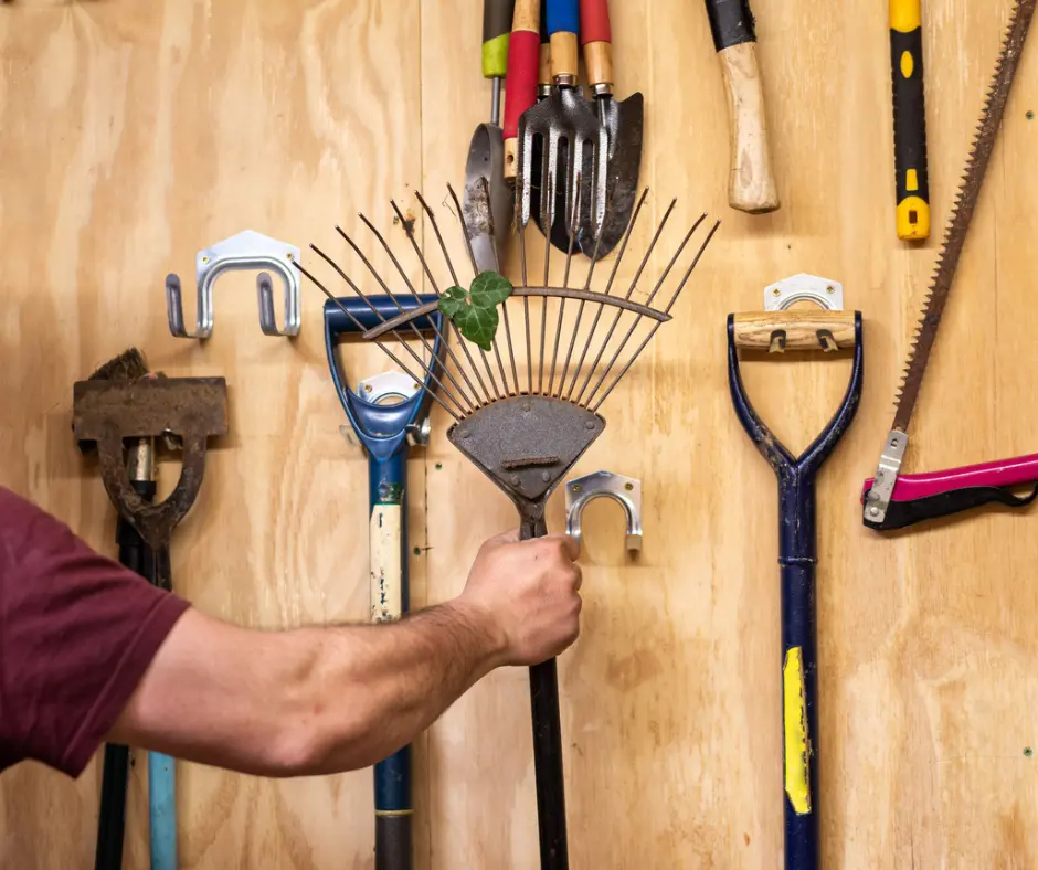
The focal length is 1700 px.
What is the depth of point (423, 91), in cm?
149.0
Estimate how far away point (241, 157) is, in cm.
152.2
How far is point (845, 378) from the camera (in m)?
1.41
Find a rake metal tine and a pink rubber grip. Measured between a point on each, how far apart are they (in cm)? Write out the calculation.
Rake metal tine: at (476, 272), depth ≈ 145.0 cm
Pink rubber grip: at (520, 77), depth ≈ 142.1 cm
Difference across the image ≈ 16.4 cm
Depth difference = 145.0 − 142.1 = 2.9 cm
Distance = √(difference across the image² + depth difference²) = √(16.4² + 2.9²) = 16.7 cm
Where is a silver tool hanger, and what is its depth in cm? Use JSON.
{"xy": [237, 260], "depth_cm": 150.5}
